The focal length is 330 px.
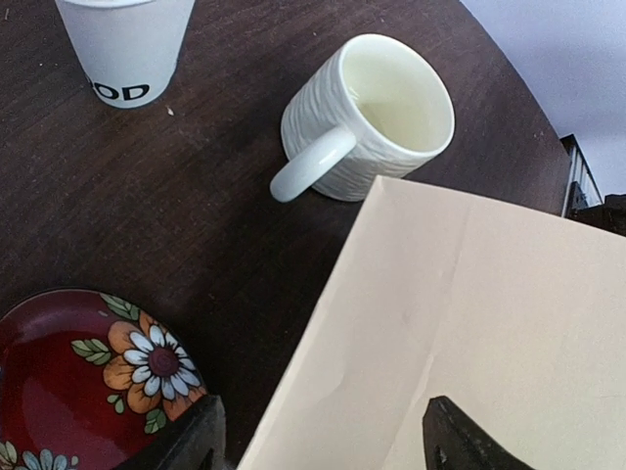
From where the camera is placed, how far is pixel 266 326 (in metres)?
0.213

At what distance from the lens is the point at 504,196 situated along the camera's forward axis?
354 millimetres

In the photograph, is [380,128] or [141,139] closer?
[141,139]

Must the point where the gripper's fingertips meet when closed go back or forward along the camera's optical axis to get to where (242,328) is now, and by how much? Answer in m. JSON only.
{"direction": "forward", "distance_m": 0.112}

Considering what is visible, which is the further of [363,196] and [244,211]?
[363,196]

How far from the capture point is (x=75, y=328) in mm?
152

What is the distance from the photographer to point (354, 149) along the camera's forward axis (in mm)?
183

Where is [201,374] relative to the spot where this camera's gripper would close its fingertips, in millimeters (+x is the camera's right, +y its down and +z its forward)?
(-71, 22, 78)

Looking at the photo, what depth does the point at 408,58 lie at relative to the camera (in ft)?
0.650

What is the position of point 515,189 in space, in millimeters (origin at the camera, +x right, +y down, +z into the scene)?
(250, -71, 370)

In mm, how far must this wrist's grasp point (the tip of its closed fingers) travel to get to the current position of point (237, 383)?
124

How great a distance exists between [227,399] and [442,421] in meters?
0.156

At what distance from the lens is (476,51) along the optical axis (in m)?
0.398

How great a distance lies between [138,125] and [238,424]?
21.3 cm

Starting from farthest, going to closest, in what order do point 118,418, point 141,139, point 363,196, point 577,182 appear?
1. point 577,182
2. point 363,196
3. point 141,139
4. point 118,418

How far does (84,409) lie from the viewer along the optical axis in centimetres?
14.6

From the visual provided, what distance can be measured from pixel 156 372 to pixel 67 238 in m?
0.101

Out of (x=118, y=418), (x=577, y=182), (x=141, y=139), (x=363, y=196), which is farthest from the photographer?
(x=577, y=182)

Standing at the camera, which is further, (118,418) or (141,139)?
(141,139)

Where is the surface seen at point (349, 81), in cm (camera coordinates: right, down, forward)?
(2.0, -11.9, 22.1)

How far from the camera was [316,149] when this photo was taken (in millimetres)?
166

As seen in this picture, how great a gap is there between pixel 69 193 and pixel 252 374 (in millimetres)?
169

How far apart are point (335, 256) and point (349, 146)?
93 millimetres

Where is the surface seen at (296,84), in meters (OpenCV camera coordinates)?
(-0.021, -0.133, 0.251)

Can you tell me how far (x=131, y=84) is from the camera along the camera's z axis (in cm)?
16.2

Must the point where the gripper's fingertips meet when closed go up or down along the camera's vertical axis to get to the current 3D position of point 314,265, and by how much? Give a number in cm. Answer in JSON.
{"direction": "up", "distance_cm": 3.8}

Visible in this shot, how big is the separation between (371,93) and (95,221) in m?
0.216
